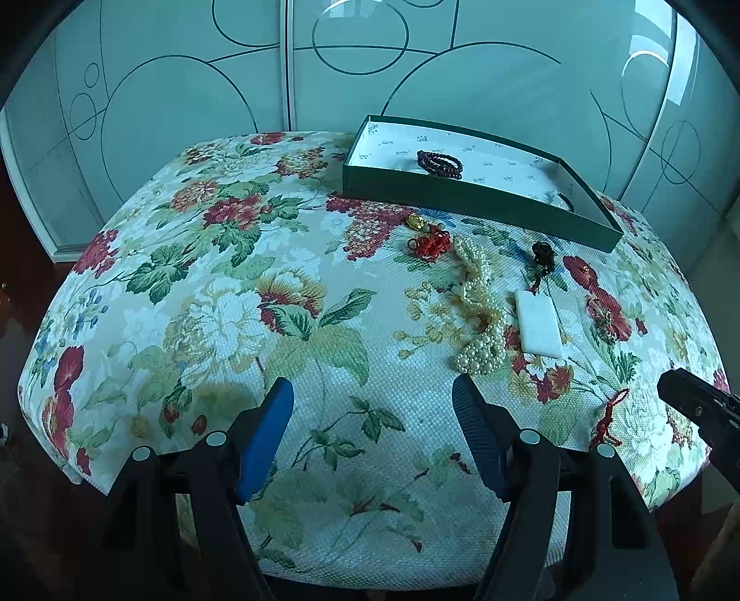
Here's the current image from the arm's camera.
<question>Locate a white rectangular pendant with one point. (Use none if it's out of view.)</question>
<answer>(539,326)</answer>
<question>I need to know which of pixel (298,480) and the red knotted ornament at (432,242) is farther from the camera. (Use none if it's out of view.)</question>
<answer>the red knotted ornament at (432,242)</answer>
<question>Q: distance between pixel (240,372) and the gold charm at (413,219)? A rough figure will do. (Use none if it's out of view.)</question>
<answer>183 millimeters</answer>
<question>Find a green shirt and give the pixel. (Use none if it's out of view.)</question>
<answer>none</answer>
